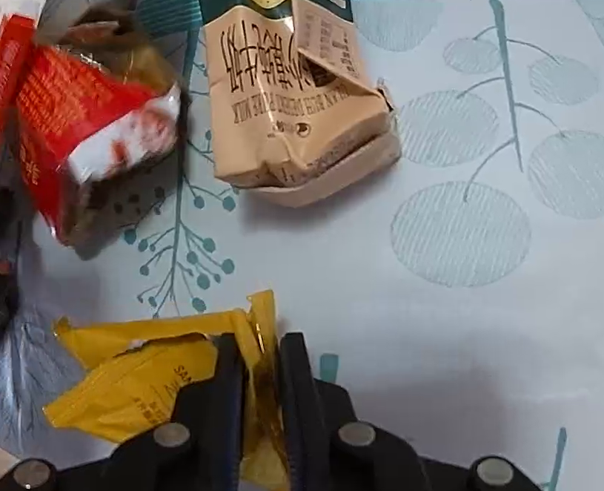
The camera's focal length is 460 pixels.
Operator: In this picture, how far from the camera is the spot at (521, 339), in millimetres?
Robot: Approx. 122 mm
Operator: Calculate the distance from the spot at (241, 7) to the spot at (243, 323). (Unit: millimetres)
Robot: Approx. 90 mm
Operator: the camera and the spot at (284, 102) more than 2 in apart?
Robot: Yes
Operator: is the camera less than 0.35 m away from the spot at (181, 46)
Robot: Yes
